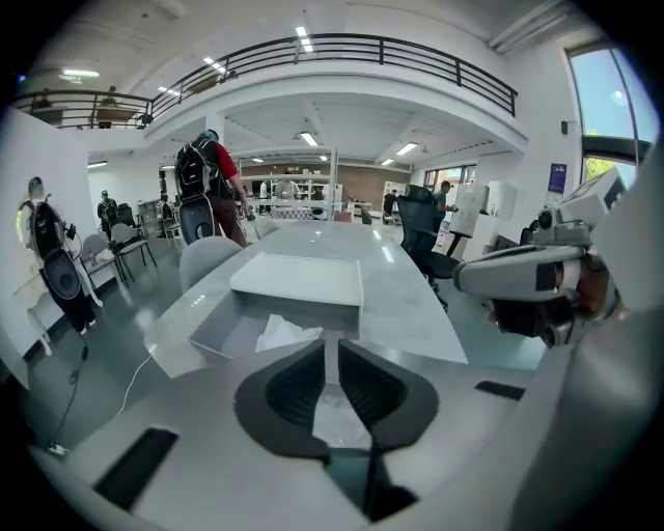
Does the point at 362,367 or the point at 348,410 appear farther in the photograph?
the point at 348,410

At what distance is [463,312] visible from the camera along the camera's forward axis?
1.422m

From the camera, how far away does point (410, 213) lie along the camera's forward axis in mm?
1401

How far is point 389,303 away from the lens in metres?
0.357

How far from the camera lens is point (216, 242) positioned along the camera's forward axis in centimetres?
53.0

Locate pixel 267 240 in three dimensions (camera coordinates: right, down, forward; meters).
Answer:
(-0.316, -0.124, 0.720)

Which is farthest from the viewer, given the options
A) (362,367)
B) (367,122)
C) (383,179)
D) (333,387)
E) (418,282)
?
(383,179)

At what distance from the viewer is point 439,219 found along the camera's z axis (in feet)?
5.268

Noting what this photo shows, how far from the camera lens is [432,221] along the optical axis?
4.911ft

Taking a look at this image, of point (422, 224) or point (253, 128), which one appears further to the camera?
point (253, 128)

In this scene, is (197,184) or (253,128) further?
(253,128)

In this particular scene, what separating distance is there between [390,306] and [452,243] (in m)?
1.551

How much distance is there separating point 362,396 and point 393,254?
0.628m

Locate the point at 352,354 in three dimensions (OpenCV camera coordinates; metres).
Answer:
(0.012, 0.053, 0.085)

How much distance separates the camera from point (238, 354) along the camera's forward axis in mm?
212

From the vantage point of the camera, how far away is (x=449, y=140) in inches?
104.27

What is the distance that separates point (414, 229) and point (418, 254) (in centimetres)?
28.0

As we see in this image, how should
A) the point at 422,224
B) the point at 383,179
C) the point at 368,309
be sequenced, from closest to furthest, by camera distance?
1. the point at 368,309
2. the point at 422,224
3. the point at 383,179

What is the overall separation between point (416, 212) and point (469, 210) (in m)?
2.513

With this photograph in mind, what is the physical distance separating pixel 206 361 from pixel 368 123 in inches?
168.38

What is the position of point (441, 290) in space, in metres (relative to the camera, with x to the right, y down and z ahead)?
(1.399, 0.326, 1.768)

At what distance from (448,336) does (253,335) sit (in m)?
0.379

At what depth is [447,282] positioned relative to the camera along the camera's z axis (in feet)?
6.464
